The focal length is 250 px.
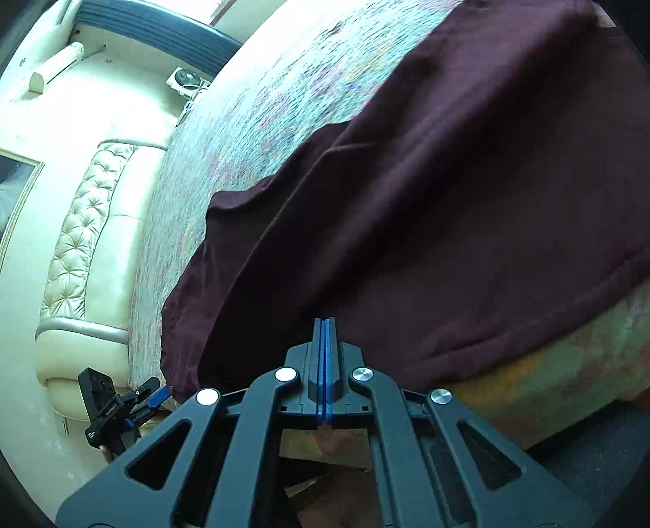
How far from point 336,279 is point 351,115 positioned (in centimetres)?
13.3

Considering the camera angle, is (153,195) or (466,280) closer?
(466,280)

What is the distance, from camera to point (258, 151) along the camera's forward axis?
0.903 ft

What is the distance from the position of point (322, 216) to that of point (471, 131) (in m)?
0.101

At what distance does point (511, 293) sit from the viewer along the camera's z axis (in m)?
0.087

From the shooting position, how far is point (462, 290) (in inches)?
4.08

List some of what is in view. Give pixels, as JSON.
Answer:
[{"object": "tufted headboard", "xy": [77, 239]}]

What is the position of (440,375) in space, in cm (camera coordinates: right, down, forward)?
(5.3, 5.3, 10.0)

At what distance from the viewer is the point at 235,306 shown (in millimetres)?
164

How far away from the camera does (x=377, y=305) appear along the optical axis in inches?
5.23

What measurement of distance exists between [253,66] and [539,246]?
27.75 inches

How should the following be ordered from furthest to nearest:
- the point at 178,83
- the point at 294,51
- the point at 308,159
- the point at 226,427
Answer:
the point at 178,83 → the point at 294,51 → the point at 308,159 → the point at 226,427

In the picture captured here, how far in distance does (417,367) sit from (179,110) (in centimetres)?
284.7

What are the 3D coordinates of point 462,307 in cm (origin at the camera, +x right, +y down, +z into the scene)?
(6.3, 2.1, 10.2)

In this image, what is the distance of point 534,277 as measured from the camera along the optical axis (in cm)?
8.0

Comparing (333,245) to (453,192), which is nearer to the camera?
(453,192)

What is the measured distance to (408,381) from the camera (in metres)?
0.109

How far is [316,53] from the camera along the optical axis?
0.254m
